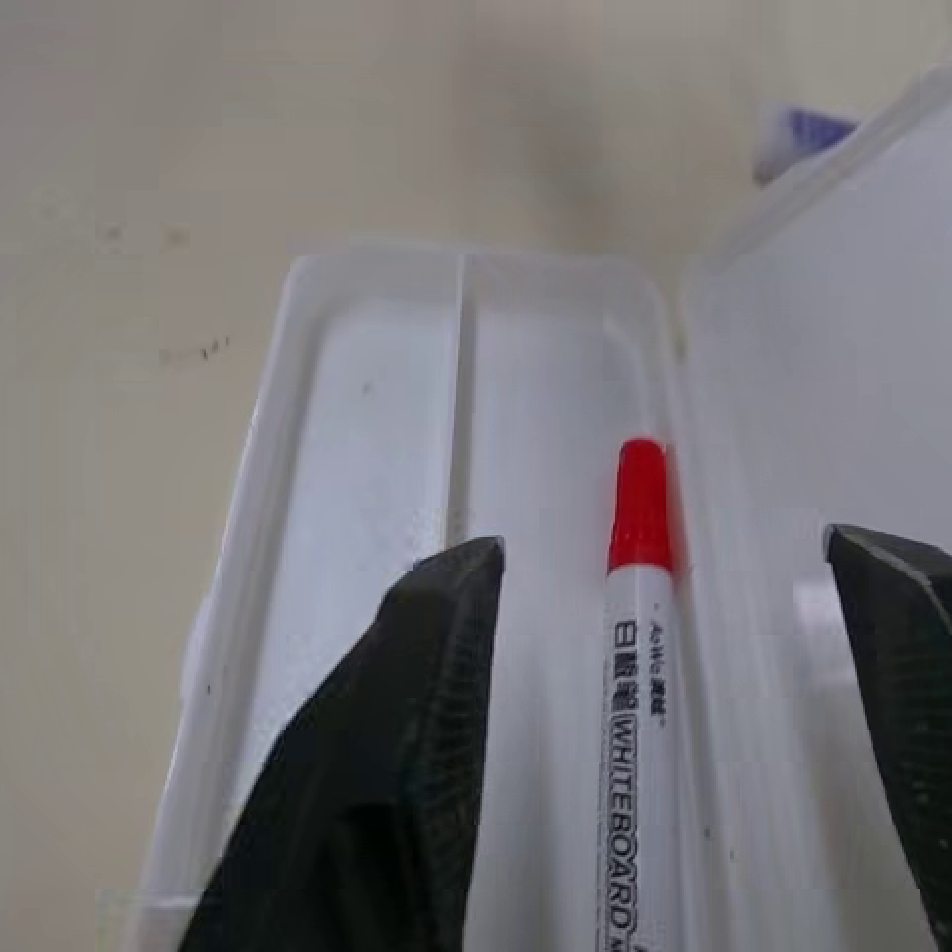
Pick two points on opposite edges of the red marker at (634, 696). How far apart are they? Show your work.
Actual size ≈ 1.4 cm
Endpoints: (605, 696), (677, 696)
Size in pixels = 677 - 605 = 72 px
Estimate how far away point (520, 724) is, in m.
0.15
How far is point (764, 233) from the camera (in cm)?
19.0
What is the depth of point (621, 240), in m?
0.23
